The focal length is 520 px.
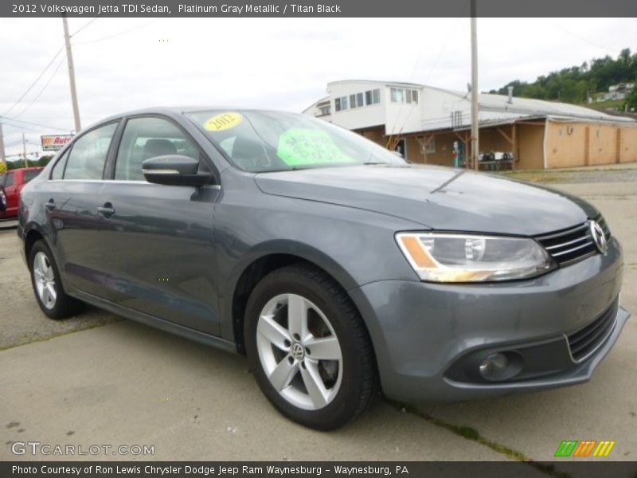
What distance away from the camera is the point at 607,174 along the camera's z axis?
18938mm

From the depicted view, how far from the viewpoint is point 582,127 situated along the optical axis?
31016 millimetres

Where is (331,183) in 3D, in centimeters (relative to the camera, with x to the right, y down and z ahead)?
(6, -25, 238)

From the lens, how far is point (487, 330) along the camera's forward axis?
1.88 meters

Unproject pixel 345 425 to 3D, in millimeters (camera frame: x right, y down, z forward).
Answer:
(114, 794, 2232)

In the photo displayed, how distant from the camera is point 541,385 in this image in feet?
6.45

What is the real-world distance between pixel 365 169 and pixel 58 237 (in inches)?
94.1

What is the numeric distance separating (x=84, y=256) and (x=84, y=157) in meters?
0.81

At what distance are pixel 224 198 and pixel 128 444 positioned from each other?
1204 mm

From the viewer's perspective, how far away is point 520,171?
25.5 m

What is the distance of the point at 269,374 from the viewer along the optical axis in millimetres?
2455

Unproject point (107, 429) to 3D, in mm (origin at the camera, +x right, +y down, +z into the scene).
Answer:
(-994, 896, 2467)

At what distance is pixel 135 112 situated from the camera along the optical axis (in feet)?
11.3

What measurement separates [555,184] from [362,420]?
48.2 ft

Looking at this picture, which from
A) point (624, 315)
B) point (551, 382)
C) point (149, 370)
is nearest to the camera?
point (551, 382)

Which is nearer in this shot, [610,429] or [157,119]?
[610,429]

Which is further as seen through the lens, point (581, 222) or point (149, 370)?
point (149, 370)

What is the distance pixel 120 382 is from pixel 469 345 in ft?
6.68

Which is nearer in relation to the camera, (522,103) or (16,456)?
(16,456)

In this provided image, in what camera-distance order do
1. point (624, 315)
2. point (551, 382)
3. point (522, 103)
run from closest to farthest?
point (551, 382), point (624, 315), point (522, 103)

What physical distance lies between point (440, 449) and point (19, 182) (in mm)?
13547

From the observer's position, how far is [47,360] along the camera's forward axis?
11.1 ft

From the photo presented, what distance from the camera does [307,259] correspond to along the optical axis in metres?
2.17
